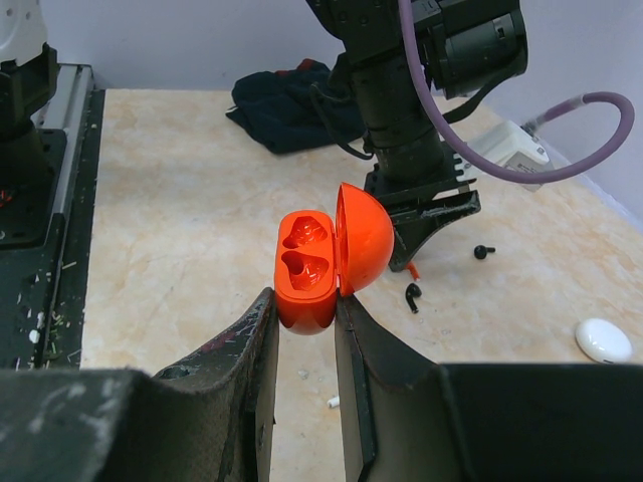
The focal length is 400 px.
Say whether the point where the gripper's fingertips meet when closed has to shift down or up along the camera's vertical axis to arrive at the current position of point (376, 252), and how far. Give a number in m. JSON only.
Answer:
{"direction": "up", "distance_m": 0.018}

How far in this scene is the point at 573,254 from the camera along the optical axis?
49.7 centimetres

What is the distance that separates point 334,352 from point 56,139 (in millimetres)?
417

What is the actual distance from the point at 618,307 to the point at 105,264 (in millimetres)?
544

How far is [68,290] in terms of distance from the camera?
1.137 ft

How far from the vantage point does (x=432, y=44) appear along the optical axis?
27.6 cm

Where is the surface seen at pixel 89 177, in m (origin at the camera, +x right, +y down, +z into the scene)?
(-0.268, -0.078, 0.452)

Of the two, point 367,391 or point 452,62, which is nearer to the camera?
point 367,391

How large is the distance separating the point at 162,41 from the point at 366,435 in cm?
71.7

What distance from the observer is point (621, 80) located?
578 millimetres

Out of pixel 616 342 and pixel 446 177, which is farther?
pixel 616 342

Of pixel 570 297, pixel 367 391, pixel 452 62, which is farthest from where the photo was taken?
pixel 570 297

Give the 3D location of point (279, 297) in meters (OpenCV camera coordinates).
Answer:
(-0.013, 0.017, 0.125)

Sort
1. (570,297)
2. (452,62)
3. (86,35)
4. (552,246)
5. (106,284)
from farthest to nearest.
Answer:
(86,35) > (552,246) > (570,297) > (106,284) > (452,62)

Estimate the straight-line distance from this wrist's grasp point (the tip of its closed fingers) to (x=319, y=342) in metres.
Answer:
0.205

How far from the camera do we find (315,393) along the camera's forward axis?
310mm

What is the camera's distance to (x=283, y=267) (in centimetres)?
13.2

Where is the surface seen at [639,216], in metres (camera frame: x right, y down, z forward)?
(0.470, -0.041, 0.575)

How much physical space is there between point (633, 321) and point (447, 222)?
0.267m

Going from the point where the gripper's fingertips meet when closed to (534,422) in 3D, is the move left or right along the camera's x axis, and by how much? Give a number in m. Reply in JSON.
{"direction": "right", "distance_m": 0.021}

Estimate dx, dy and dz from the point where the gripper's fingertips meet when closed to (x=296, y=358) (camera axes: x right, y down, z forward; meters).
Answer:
(-0.017, 0.076, 0.179)

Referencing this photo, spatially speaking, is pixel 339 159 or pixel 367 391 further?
pixel 339 159

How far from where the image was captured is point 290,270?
13.5 centimetres

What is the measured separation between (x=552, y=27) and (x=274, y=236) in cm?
62.8

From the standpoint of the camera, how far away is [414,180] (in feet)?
1.107

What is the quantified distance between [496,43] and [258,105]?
1.186 ft

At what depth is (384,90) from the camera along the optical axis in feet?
0.966
